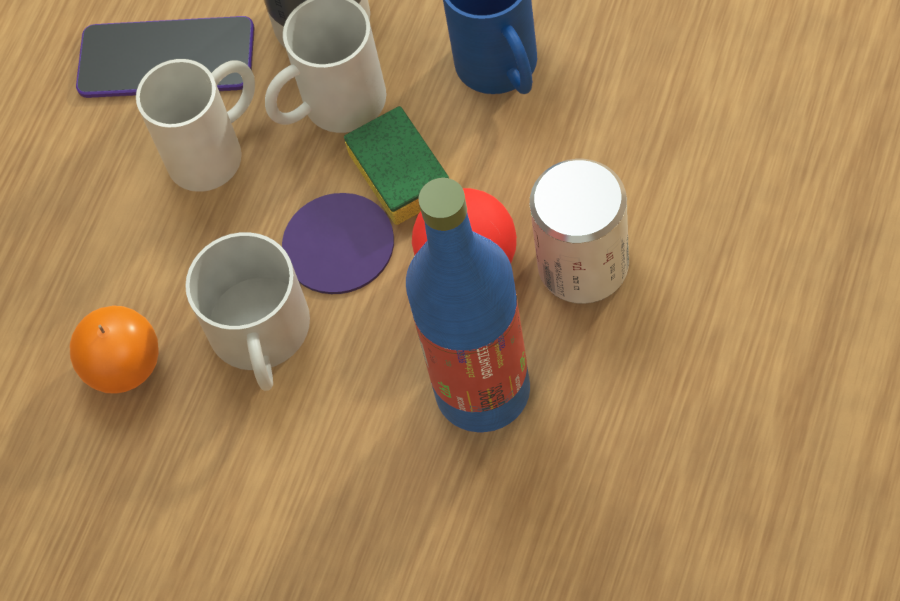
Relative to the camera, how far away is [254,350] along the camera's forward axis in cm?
141.2

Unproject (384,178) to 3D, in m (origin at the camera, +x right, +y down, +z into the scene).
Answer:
(-0.054, -0.101, 1.515)

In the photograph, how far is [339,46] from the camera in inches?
62.14

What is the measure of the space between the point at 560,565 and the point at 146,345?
14.47 inches

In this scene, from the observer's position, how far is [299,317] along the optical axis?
146.0cm

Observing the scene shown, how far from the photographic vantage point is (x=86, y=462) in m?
1.46

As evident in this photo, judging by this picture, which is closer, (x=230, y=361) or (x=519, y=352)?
(x=519, y=352)

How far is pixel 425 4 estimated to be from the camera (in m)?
1.63

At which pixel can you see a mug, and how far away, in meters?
(334,85), 1.509 meters

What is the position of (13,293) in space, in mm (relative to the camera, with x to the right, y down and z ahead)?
(-366, -6, 1535)

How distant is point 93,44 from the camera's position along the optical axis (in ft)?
5.36

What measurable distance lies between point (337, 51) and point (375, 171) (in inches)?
5.21

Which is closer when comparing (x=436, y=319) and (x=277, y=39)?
(x=436, y=319)

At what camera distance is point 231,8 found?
164.6 centimetres

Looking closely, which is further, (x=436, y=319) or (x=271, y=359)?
(x=271, y=359)

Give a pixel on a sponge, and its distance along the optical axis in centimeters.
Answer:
[394, 162], 152.1 centimeters

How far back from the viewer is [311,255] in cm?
151.7

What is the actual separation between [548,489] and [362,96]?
1.224 feet

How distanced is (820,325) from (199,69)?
1.781 ft
